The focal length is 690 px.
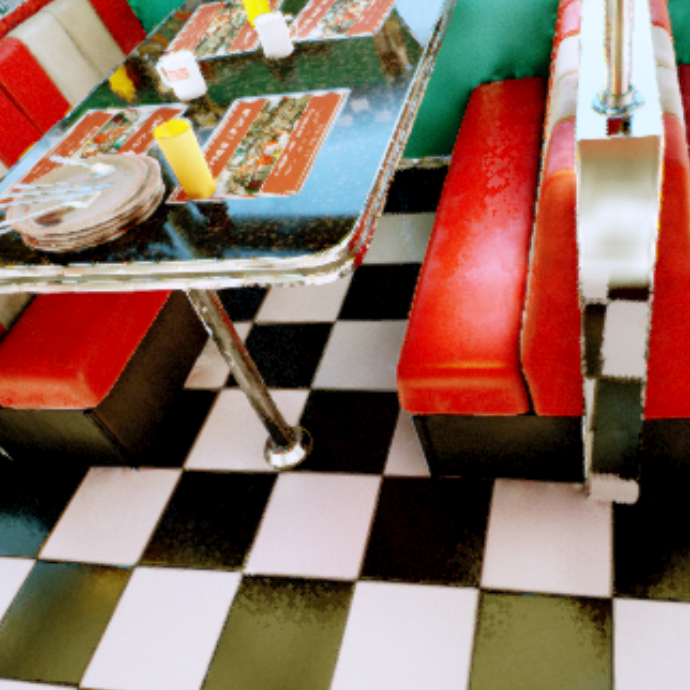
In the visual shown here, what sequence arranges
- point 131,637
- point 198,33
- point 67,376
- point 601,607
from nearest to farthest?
1. point 601,607
2. point 131,637
3. point 67,376
4. point 198,33

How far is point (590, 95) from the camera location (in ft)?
3.78

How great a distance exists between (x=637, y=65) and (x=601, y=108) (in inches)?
6.9

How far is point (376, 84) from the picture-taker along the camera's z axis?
1.81 meters

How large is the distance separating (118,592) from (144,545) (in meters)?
0.15

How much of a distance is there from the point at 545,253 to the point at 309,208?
19.5 inches

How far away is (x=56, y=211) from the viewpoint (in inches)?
62.6

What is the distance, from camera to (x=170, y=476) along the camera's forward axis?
7.50 feet

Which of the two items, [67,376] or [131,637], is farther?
[67,376]

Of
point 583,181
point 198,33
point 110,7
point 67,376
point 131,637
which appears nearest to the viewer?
point 583,181

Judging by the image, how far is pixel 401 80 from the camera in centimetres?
179

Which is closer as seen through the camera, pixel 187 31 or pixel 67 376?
pixel 67 376

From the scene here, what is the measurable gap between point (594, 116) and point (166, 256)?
871 mm

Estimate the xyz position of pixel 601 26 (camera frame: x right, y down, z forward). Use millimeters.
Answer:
(521, -640, 1332)

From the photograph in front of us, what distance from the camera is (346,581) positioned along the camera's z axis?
1.84m

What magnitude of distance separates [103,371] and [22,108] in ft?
3.10

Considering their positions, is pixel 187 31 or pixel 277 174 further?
pixel 187 31

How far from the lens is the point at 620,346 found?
135 cm

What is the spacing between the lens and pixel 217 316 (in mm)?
1813

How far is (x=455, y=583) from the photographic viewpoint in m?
1.74

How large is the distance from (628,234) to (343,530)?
3.89 ft

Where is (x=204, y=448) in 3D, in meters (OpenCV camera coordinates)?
(-0.43, 0.34, 2.33)

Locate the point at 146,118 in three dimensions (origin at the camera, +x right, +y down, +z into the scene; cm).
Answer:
(-51, -60, 198)
